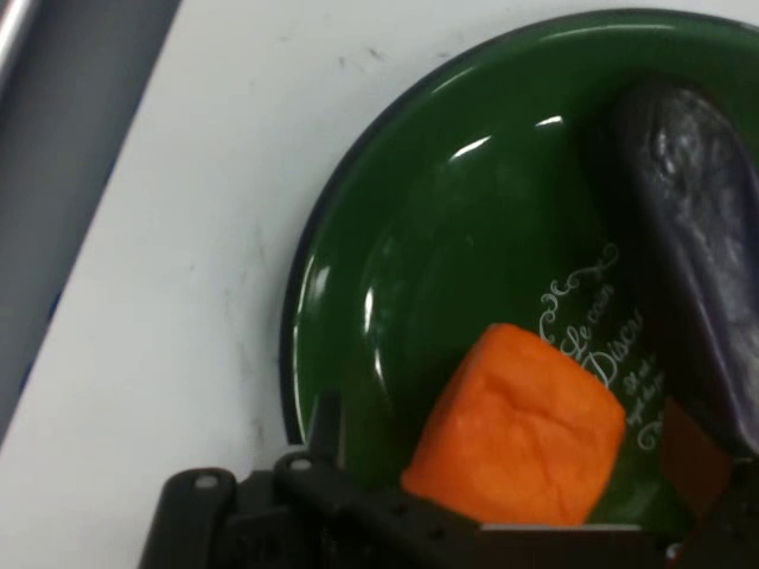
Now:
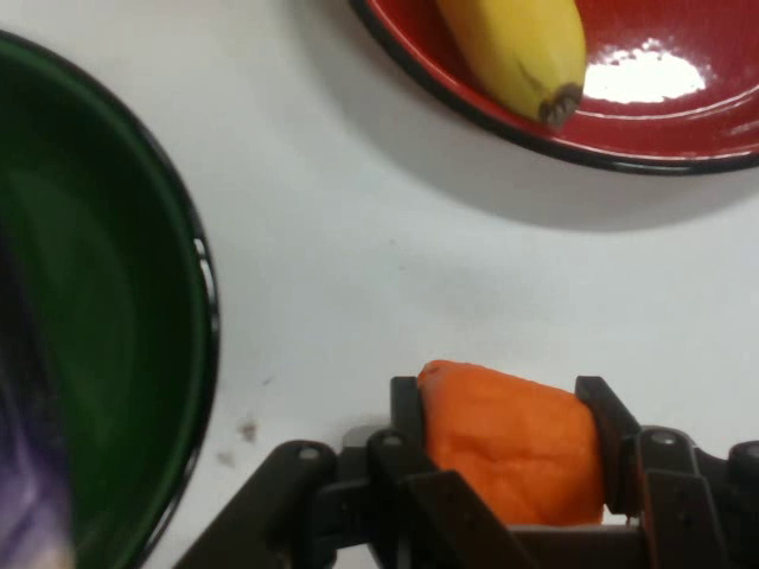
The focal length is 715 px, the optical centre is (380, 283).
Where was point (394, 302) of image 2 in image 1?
out of view
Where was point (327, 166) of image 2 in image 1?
out of view
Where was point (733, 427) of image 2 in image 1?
out of view
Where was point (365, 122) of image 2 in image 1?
out of view
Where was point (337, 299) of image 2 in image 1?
out of view
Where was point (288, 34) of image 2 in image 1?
out of view
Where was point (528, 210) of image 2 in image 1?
out of view
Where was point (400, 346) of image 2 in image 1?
out of view
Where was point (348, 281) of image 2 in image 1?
out of view
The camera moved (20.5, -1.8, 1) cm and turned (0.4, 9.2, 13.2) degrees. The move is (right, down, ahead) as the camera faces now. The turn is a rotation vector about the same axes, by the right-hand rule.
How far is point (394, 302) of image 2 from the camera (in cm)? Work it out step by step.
Match in image 1: out of view, so can't triangulate
Estimated depth ≈ 26.2 cm
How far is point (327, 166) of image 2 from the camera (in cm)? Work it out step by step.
Match in image 1: out of view, so can't triangulate
Estimated depth ≈ 26.9 cm
